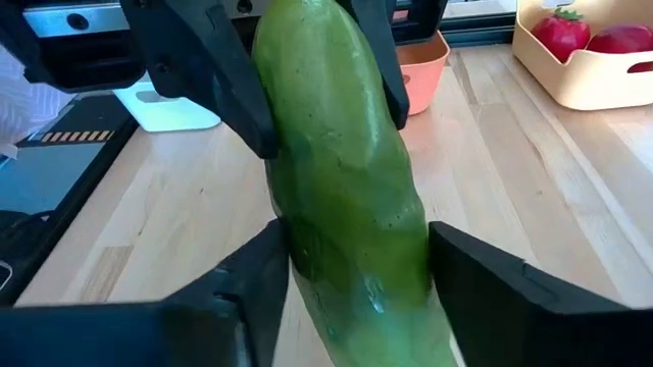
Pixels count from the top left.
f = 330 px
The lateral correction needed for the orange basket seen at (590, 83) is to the right.
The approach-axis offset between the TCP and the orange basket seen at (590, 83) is 29.4 centimeters.
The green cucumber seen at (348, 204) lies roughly 2.3 centimeters from the fingertips.
